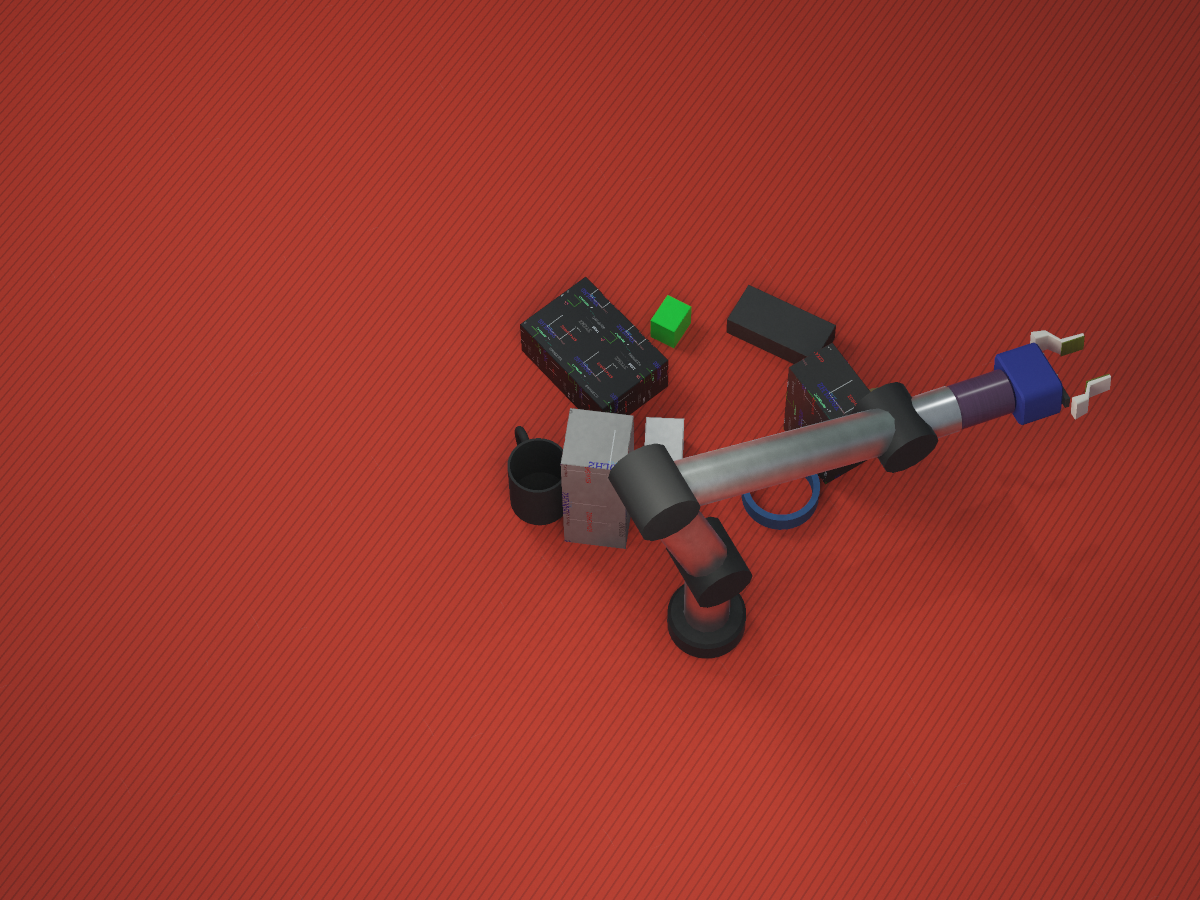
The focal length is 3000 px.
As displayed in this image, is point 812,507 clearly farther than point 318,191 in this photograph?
No

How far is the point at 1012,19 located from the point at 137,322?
1181 millimetres

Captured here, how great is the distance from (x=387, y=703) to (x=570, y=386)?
1.457 ft

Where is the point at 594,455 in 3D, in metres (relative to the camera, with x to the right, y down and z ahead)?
(-0.006, 0.006, 3.346)

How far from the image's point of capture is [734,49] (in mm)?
3842

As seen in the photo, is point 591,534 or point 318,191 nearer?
point 591,534

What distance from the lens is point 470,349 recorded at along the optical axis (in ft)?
11.94

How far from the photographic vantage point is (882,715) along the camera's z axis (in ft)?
11.18

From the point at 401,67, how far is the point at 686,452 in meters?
0.66

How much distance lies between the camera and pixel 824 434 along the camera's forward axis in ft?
10.61

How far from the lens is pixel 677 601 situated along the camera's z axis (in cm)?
344.0

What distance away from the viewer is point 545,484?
3.55 metres

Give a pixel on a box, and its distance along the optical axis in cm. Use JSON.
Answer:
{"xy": [778, 326], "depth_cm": 361.1}

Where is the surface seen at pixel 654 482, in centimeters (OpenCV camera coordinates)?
(5.6, 3.3, 306.6)

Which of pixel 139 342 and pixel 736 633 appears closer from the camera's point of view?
pixel 736 633

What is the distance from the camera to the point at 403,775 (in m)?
3.38

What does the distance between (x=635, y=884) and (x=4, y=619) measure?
798 mm

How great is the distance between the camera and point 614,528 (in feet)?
11.37
